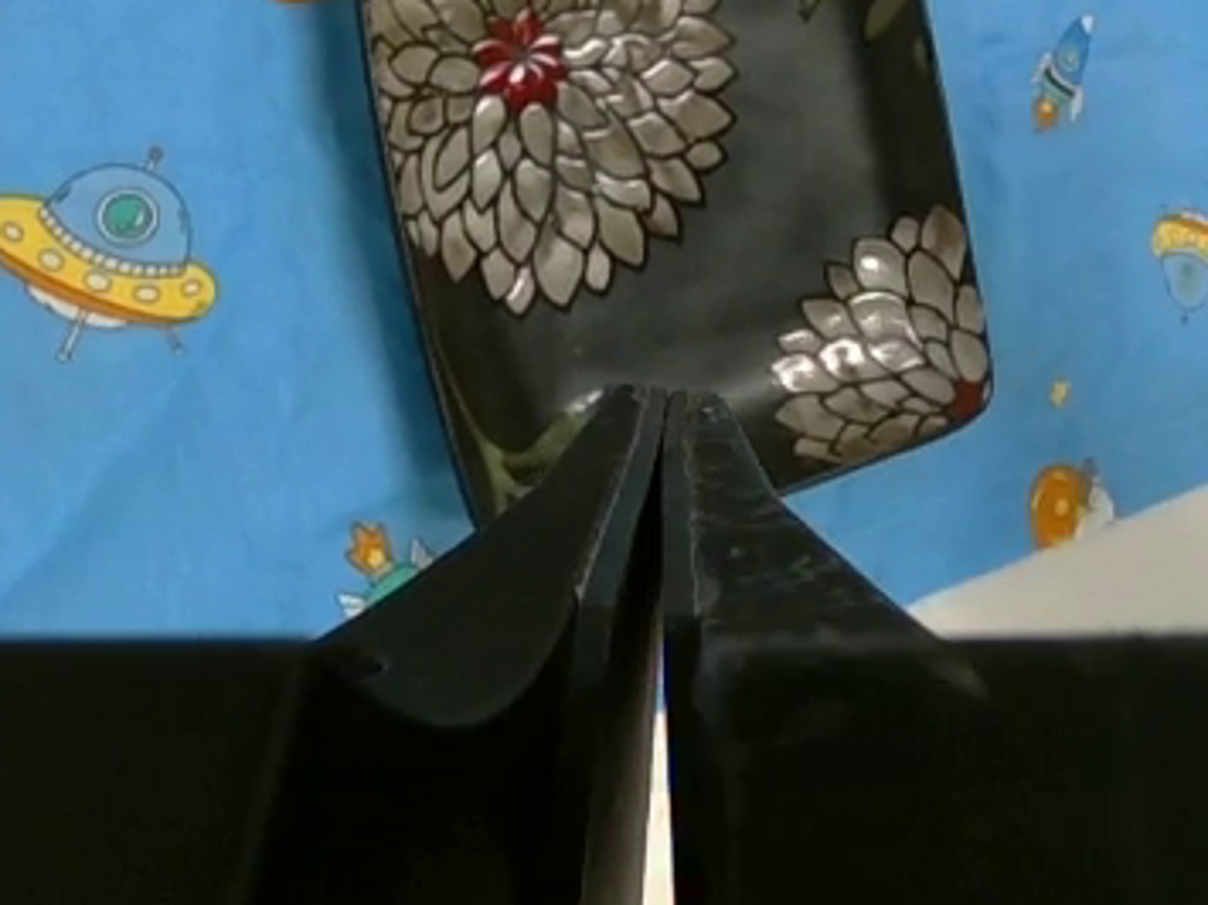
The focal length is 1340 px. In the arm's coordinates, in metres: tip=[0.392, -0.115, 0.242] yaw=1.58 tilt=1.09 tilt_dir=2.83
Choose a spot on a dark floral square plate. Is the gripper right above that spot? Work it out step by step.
Dark floral square plate: at (655, 79)
Where the gripper would land: (239, 418)
Gap right in the image ≈ 0.118 m
Gap up in the image ≈ 0.101 m
Image right, in the arm's axes = (cos(yaw), sin(yaw)) = (cos(1.58), sin(1.58)) = (-0.009, 1.000)
Image up, in the arm's axes = (-sin(yaw), cos(yaw)) = (-1.000, -0.009)
Move = gap right * image right + gap up * image up = 0.118 * (-0.009, 1.000) + 0.101 * (-1.000, -0.009) = (-0.102, 0.117) m
New position = tip + move = (0.392, -0.115) + (-0.102, 0.117) = (0.290, 0.002) m
Distance to move = sqrt((-0.102)^2 + 0.117^2) = 0.155 m
Lined up (within 0.02 m)? 0.155 >= 0.02, so no
